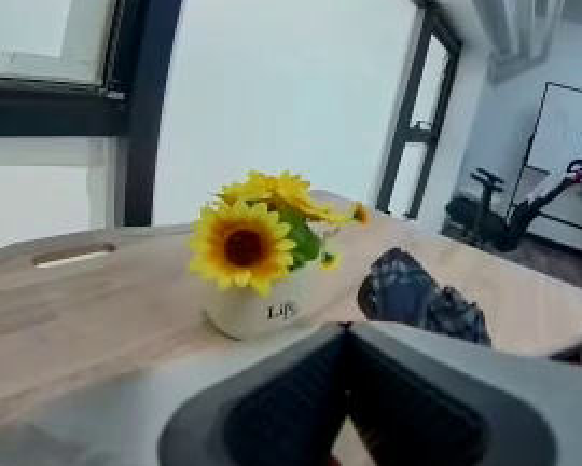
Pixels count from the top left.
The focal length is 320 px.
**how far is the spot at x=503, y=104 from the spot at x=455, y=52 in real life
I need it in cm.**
Around 95.0 centimetres

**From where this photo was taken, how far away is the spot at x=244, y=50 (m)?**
Around 0.909 metres

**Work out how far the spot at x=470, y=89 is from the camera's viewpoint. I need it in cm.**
Around 229.5 centimetres

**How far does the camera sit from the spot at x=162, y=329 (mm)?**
Around 372 millimetres

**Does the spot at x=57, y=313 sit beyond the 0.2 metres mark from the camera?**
Yep

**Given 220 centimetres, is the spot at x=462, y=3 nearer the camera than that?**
Yep

